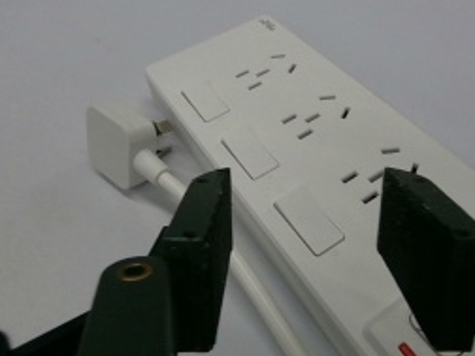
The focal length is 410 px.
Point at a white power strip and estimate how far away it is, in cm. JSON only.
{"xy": [278, 119], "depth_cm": 19.5}
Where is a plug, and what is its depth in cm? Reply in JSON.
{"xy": [123, 132], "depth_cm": 18.4}
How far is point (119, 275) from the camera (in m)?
0.067
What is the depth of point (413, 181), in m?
0.092
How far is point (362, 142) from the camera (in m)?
0.181
